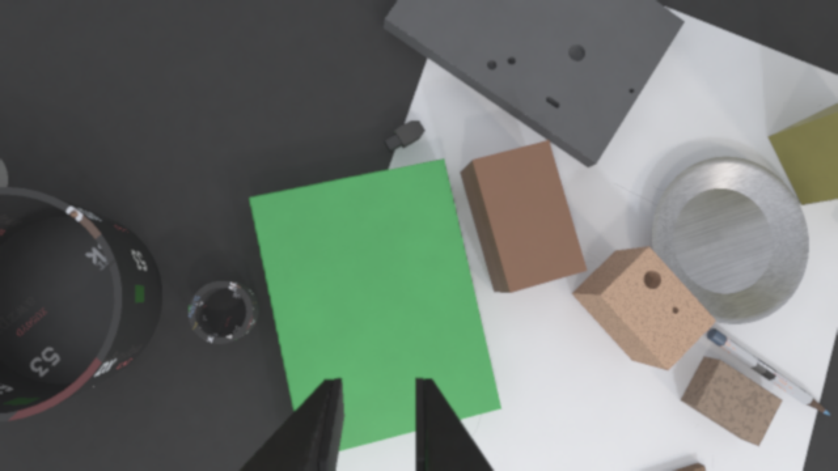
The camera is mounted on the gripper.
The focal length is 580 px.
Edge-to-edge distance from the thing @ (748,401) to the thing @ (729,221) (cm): 3 cm
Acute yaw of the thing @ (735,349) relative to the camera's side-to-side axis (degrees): 34 deg
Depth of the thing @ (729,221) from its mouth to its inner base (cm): 1 cm
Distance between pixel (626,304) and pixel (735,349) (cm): 13 cm
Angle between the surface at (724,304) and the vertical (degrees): 64 deg
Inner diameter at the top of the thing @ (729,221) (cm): 13 cm
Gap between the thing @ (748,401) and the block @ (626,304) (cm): 4 cm
